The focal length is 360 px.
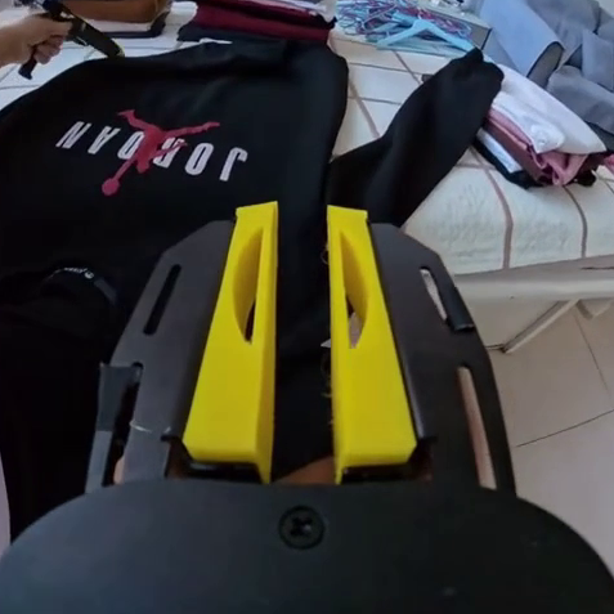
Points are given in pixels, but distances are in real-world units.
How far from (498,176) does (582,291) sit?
0.29 m

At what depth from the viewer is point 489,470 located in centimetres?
6.1

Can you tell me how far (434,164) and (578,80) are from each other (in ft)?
6.58

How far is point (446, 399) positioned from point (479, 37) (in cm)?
240.1

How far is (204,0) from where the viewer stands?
0.52 meters

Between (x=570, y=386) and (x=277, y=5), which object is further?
(x=570, y=386)

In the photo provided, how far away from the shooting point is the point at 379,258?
97 mm

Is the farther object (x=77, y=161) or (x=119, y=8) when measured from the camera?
(x=119, y=8)

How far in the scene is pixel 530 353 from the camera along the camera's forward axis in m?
0.97

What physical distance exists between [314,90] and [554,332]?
105.5 centimetres

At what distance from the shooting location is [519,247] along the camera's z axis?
45.3 cm

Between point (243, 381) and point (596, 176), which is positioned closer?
point (243, 381)

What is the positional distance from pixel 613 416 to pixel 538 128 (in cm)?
101.8

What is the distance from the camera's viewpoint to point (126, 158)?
1.185 feet

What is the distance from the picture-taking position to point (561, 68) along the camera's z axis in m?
1.46

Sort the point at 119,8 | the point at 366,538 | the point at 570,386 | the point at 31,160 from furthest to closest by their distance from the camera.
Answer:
the point at 570,386 → the point at 119,8 → the point at 31,160 → the point at 366,538

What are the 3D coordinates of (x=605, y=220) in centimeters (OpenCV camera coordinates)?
(51.6, -13.1, 48.4)

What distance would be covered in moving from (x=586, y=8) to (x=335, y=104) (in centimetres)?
273.6

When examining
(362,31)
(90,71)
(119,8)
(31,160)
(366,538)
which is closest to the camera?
(366,538)

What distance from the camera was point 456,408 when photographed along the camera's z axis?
69mm

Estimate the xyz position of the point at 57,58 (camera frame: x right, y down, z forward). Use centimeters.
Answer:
(-48.7, -45.6, 48.6)

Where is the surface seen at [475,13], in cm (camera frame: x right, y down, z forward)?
(107.3, -179.6, 163.1)

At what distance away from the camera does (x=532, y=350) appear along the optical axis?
97.6 cm
